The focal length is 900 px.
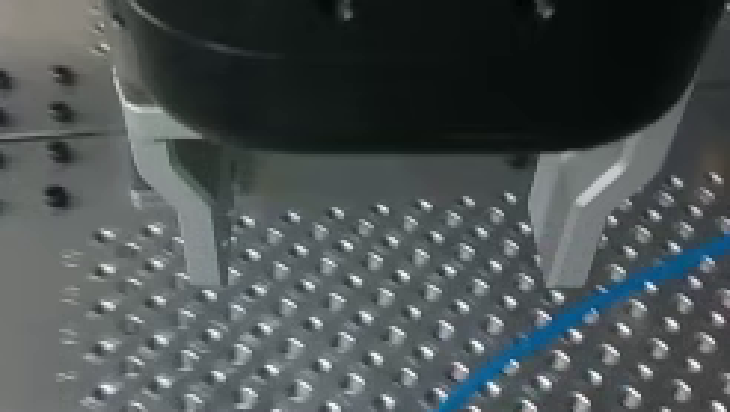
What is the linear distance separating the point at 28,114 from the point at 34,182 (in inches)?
1.93

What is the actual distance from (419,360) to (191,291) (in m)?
0.094

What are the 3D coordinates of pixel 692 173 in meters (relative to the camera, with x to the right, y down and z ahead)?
(0.154, -0.015, 0.436)

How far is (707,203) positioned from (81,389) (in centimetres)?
28.5

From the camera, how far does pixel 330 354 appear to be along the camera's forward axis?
0.342 m

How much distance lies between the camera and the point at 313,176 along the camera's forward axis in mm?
414

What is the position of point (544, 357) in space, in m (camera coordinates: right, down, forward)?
(0.069, 0.058, 0.349)

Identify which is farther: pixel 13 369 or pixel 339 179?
pixel 339 179

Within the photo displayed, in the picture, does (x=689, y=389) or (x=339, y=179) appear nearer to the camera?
(x=689, y=389)

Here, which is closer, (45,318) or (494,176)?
(45,318)

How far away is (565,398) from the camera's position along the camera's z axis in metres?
0.337

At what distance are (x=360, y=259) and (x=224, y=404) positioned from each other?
9.0cm

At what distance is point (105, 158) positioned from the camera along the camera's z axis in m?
0.411

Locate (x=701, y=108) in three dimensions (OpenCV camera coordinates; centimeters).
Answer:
(17.2, -5.0, 47.3)

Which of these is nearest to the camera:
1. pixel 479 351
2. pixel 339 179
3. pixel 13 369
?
pixel 13 369

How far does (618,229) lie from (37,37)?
0.311m

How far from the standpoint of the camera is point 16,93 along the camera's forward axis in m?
0.440

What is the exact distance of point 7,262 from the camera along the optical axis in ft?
1.187

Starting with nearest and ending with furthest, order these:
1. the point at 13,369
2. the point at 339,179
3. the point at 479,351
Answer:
1. the point at 13,369
2. the point at 479,351
3. the point at 339,179

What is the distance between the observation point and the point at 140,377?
0.327 m

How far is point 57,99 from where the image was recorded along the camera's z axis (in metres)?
0.439

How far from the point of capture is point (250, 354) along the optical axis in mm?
339

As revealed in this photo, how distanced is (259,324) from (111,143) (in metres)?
0.130
